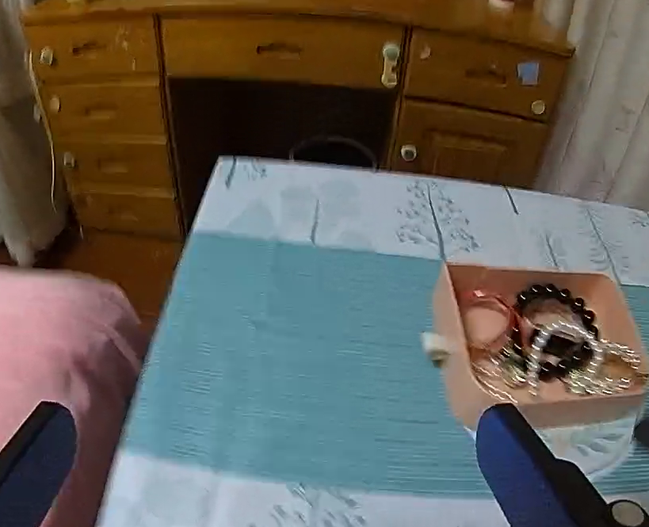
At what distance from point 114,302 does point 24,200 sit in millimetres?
742

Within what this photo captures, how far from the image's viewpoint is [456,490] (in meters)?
0.308

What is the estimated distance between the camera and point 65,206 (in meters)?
1.264

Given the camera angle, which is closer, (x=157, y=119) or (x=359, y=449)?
(x=359, y=449)

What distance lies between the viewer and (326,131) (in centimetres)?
135.7

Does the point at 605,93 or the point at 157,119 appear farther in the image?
the point at 157,119

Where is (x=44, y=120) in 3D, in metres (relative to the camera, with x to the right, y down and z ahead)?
(-0.691, -0.365, 1.038)

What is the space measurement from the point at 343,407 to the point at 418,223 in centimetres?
22.7

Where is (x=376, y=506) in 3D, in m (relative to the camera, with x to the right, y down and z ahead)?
(0.038, 0.162, 0.298)

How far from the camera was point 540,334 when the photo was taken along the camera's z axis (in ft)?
1.225

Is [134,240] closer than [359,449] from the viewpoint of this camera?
No

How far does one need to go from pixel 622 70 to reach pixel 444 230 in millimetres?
544

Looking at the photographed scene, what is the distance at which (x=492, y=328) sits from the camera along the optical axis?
41.0cm

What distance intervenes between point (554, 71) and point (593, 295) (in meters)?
0.655

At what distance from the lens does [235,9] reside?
33.24 inches

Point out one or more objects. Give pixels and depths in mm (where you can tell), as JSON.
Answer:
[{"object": "white pearl bracelet", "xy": [574, 349]}, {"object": "pink tray", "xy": [551, 414], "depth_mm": 327}, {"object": "black bead bracelet", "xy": [551, 299]}, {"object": "wooden desk", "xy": [289, 51], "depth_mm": 905}]

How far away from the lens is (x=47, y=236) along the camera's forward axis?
1228 mm

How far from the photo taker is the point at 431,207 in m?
0.524
